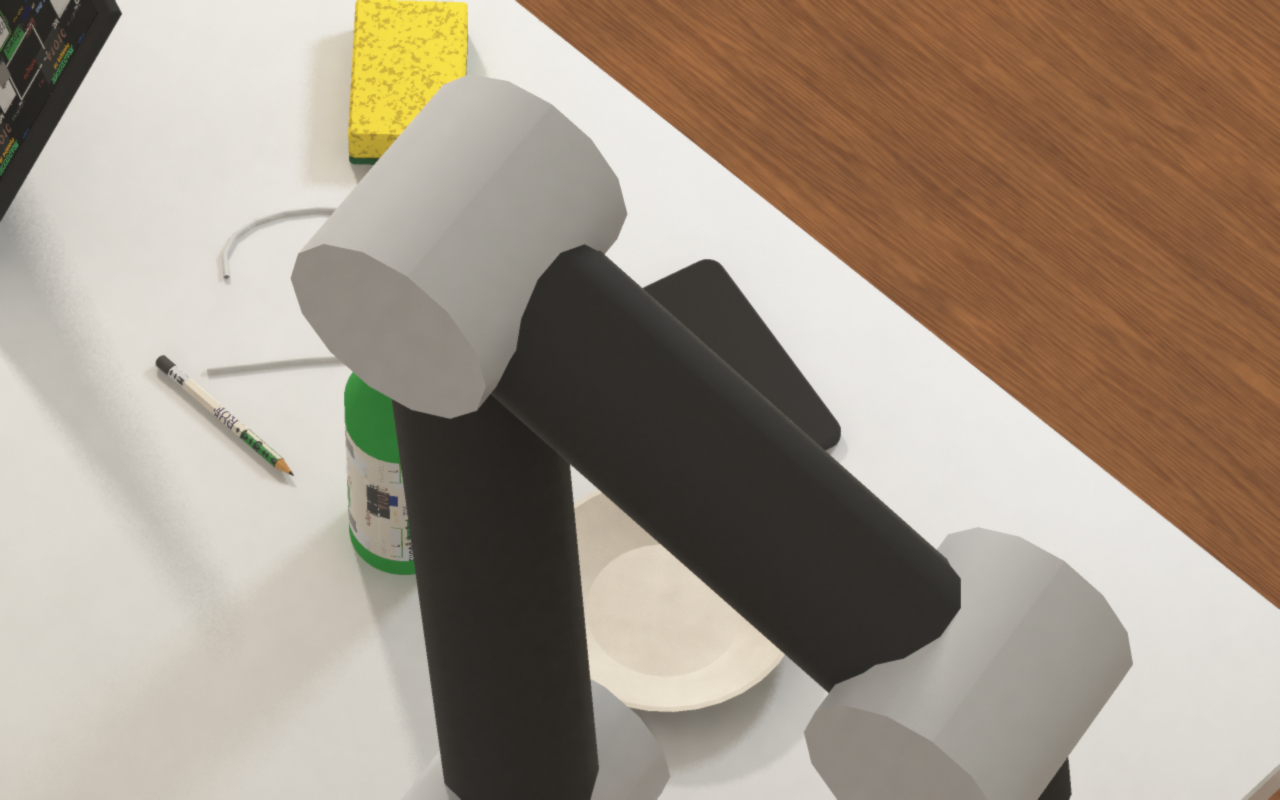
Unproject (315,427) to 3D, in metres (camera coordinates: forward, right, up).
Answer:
(3.151, -0.186, -0.016)

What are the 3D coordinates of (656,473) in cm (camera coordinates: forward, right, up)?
(245.8, 0.7, -3.3)

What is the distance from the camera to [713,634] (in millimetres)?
3074

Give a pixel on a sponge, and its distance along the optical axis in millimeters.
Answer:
(400, 67), 3262 millimeters

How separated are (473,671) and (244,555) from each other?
436 mm

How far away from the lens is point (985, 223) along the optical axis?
4009 millimetres

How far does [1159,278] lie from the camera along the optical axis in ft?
13.073

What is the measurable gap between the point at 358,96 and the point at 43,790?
48.7cm

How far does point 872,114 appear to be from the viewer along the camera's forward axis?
4.063 m

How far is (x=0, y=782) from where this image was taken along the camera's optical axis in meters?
3.015

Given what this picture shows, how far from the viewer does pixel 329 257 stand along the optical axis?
2438mm

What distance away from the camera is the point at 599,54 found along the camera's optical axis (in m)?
4.088

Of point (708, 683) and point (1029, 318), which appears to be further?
point (1029, 318)

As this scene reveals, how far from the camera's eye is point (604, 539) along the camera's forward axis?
3.101 m

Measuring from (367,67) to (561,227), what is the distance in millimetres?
824

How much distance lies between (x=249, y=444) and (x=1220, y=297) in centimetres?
106.1

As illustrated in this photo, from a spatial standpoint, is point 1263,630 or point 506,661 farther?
point 1263,630

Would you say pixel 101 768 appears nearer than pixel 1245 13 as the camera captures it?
Yes
